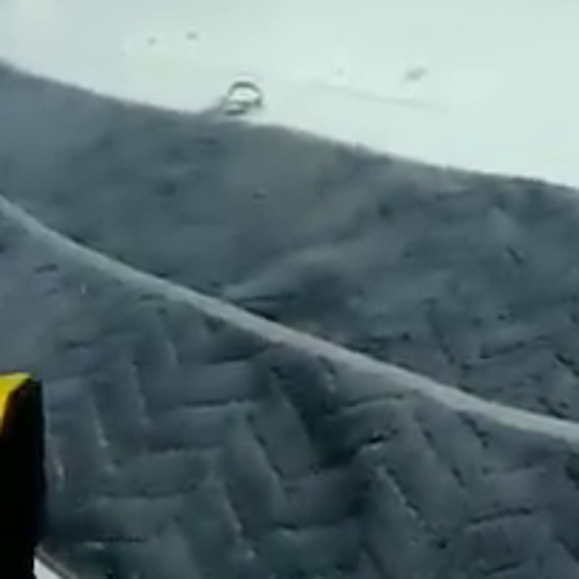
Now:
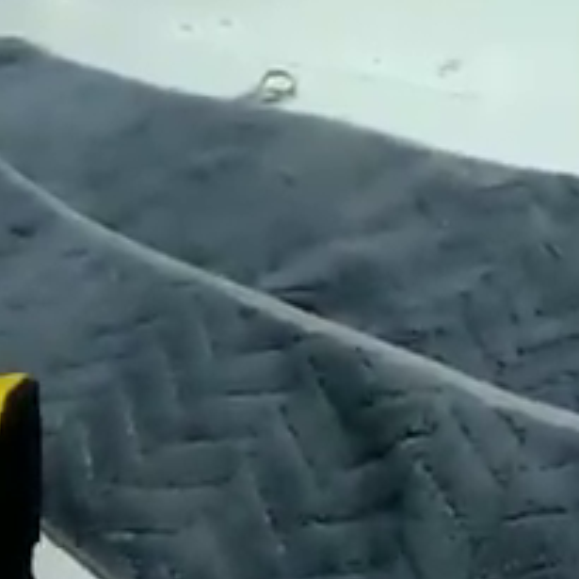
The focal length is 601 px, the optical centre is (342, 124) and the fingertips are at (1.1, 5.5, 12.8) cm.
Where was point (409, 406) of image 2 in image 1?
[371, 413]
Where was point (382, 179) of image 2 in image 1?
[346, 188]
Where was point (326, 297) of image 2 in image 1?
[290, 307]
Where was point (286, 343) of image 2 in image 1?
[251, 353]
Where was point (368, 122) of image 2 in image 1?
[332, 133]
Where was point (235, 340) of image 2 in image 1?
[202, 351]
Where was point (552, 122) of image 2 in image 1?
[516, 127]
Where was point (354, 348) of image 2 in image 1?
[318, 357]
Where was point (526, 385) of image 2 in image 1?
[491, 388]
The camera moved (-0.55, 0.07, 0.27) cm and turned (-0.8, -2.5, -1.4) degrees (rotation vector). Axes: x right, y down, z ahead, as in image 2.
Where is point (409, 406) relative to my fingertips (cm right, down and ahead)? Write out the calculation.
In image 1: (371, 413)
Lens distortion: too large to triangulate
Depth ≈ 16.1 cm
Right of the camera ≈ 2.0 cm
Down from the camera ≈ 8.3 cm
Offset = (right, down, depth) − fingertips = (2.0, 8.3, 16.1) − (1.1, 5.5, 12.8) = (0.9, 2.8, 3.3) cm
Would the fingertips close on that exact spot? no
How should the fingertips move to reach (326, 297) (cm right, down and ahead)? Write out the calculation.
In image 1: (290, 307)
Lens distortion: too large to triangulate
Depth ≈ 20.4 cm
Right of the camera ≈ -0.6 cm
Down from the camera ≈ 6.1 cm
Offset = (right, down, depth) − fingertips = (-0.6, 6.1, 20.4) − (1.1, 5.5, 12.8) = (-1.7, 0.6, 7.6) cm
Would the fingertips close on that exact spot? no
